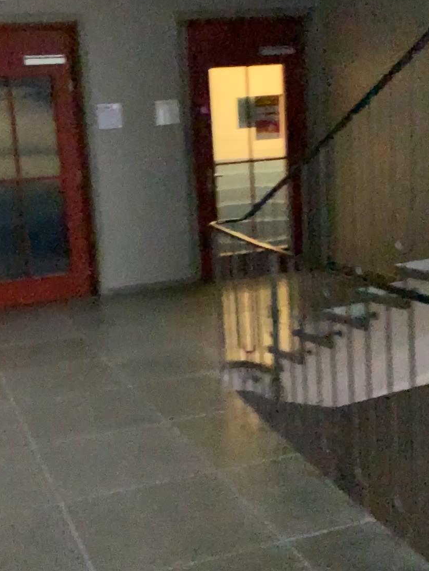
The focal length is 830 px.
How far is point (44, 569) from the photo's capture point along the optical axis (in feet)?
9.38

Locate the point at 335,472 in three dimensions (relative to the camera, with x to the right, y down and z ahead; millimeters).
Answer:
(507, 788, 3524)

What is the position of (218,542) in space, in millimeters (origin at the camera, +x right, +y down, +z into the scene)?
(14, 928, 3005)

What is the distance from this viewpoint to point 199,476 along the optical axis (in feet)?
11.7

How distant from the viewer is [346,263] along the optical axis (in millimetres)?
4256

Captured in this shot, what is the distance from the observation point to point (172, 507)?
3.29 m

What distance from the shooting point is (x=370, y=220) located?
400cm

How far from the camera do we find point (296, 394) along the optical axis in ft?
14.2

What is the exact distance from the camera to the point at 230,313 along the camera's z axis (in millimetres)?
4564

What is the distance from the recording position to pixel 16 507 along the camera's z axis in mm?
3338

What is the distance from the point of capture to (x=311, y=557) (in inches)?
113

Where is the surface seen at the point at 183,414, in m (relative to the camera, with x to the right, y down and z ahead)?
(-0.16, 0.67, 4.33)
